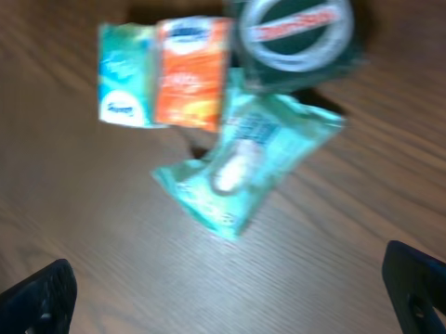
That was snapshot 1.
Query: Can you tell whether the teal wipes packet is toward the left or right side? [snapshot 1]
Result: left
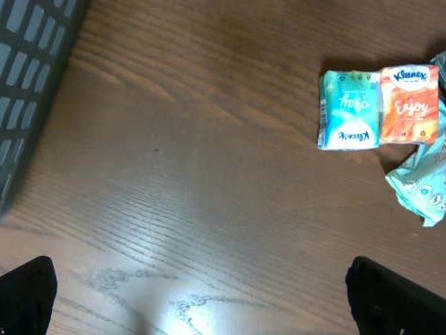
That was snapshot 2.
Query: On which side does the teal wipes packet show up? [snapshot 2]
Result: right
